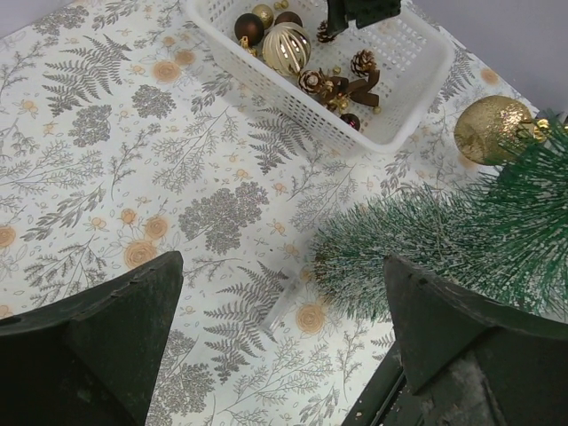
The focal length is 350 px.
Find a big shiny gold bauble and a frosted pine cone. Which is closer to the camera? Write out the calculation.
Big shiny gold bauble: pixel (287, 48), depth ≈ 51.0 cm
Frosted pine cone: pixel (364, 64), depth ≈ 57.9 cm
Depths: 51.0 < 57.9
Closer: big shiny gold bauble
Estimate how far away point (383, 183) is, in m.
0.561
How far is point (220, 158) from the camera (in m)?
0.509
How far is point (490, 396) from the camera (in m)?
0.072
